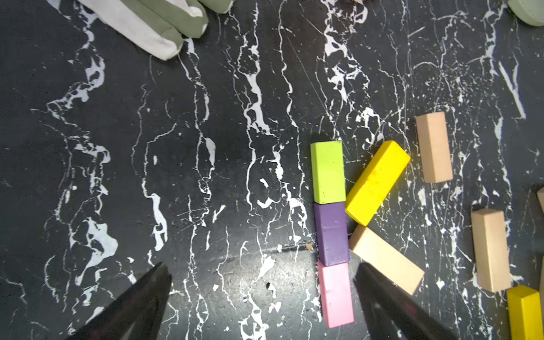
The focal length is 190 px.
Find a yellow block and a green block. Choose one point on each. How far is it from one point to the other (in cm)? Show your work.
Yellow block: pixel (367, 195), depth: about 20.6 cm
Green block: pixel (327, 158), depth: about 19.9 cm
Offset across the image: about 5.8 cm
Depth offset = 20.6 - 19.9 = 0.7 cm
Total distance = sqrt(offset across the image^2 + depth offset^2) = sqrt(5.8^2 + 0.7^2) = 5.8 cm
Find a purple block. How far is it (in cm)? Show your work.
Location: (331, 225)
Edges: (317, 234), (346, 231)
Apparent span = sqrt((346 - 317)^2 + (234 - 231)^2) = 29 px
True span: about 3.1 cm
Distance from the camera = focal length * true span / apparent span = 190 * 3.1 / 29 = 20.3 cm
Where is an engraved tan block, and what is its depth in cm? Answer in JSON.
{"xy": [433, 142], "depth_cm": 21.9}
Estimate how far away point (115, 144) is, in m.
0.183
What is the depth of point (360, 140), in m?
0.221
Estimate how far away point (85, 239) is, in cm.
17.8
